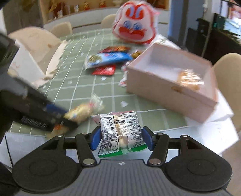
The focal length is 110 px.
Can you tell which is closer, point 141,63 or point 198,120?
point 198,120

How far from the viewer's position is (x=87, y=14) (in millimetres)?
1026

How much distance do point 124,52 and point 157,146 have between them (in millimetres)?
355

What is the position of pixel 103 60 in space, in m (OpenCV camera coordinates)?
(-0.056, -0.129, 0.324)

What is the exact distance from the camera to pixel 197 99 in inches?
6.82

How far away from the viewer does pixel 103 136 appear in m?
0.12

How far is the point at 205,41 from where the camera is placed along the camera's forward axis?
152.8 centimetres

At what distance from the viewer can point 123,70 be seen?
12.92 inches

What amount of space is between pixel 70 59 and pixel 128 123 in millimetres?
397

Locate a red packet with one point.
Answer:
(104, 70)

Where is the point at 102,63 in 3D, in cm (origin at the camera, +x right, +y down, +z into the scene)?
(-5.7, -11.5, 31.8)

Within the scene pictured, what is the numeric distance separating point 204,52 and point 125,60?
2369 mm

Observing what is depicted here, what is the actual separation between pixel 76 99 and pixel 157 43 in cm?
29.7

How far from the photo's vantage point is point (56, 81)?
1.030 feet

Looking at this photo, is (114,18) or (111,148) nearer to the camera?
(111,148)

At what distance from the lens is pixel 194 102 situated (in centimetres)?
18.1

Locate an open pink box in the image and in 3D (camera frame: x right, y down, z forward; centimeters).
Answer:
(165, 96), at (8.6, -1.1, 20.9)

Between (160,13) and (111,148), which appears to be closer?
(111,148)

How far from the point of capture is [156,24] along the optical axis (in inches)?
15.31

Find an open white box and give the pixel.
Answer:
[30, 60]

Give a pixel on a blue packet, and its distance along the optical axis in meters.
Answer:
[108, 59], 0.325 meters
